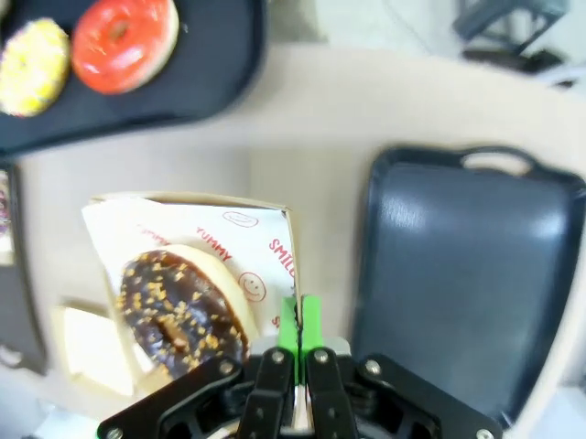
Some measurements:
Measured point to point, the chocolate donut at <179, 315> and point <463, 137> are 12.6 in apart.
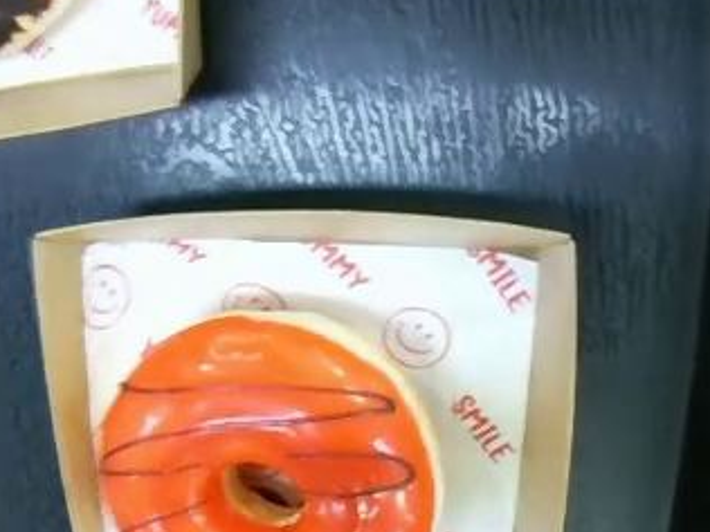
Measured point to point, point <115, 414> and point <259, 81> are 3.7 in apart.
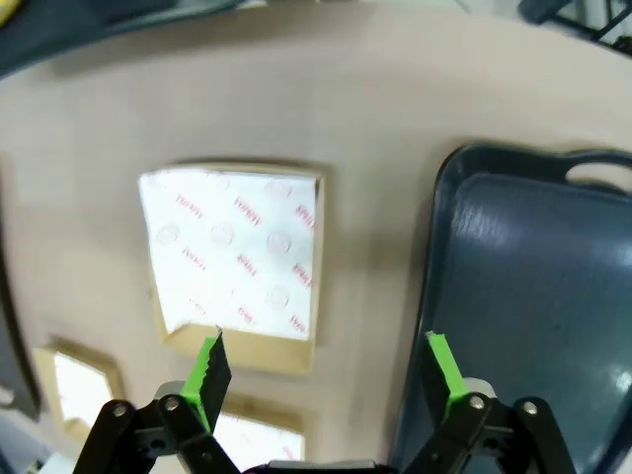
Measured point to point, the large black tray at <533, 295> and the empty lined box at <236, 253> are 9.3 in apart.
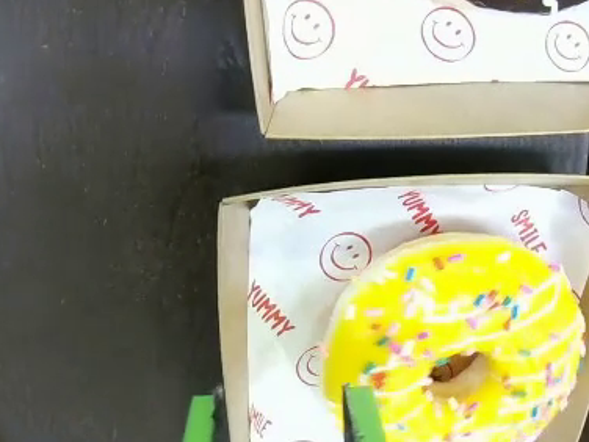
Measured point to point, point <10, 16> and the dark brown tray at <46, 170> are 2.0 in apart.
